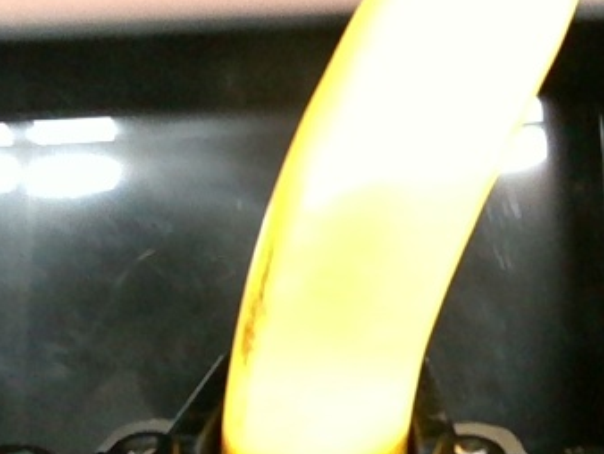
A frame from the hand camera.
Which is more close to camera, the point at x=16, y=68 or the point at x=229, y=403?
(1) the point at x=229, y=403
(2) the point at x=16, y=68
(1) the point at x=229, y=403

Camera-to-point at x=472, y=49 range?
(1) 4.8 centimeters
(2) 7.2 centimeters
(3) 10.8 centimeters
(3) 10.8 centimeters

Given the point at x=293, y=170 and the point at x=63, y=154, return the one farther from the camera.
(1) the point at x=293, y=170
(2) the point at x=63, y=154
(2) the point at x=63, y=154

